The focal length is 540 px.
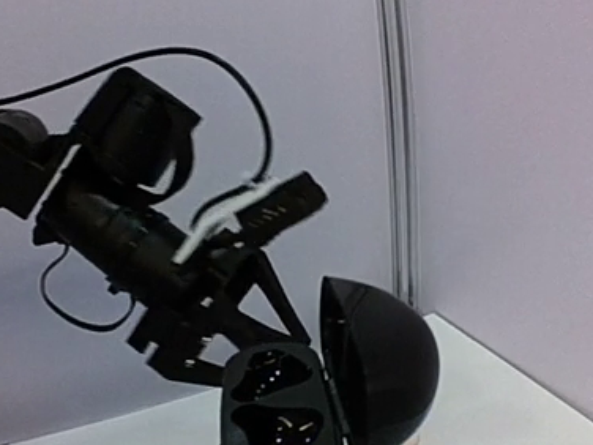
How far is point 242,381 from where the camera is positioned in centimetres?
9.8

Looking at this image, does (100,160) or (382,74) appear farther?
(382,74)

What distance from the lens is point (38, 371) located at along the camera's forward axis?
0.642 meters

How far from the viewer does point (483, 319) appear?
69.8 centimetres

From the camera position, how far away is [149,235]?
336 millimetres

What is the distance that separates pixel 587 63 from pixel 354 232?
1.386 feet

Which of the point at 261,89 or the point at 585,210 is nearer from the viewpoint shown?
the point at 585,210

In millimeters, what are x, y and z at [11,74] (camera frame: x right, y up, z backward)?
(-321, 170, -537)

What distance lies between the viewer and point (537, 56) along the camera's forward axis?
0.513 meters

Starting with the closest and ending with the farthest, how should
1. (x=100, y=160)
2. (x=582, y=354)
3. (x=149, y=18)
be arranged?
1. (x=100, y=160)
2. (x=582, y=354)
3. (x=149, y=18)

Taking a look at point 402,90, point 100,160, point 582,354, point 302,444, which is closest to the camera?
point 302,444

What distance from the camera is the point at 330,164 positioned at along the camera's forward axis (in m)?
0.740

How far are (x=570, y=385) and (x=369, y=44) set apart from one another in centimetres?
51.3

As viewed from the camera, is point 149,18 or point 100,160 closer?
point 100,160

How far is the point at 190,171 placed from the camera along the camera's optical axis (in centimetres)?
35.8

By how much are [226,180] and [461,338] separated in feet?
1.295

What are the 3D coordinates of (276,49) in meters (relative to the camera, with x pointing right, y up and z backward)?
(-0.024, 0.220, -0.662)

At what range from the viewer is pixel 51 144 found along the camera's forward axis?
1.100 ft

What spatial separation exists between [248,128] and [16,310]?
14.82 inches

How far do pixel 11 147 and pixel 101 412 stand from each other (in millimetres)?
514

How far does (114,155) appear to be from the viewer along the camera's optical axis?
12.85 inches

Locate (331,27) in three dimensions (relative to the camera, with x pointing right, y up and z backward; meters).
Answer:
(0.048, 0.258, -0.683)

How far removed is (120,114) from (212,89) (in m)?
0.333
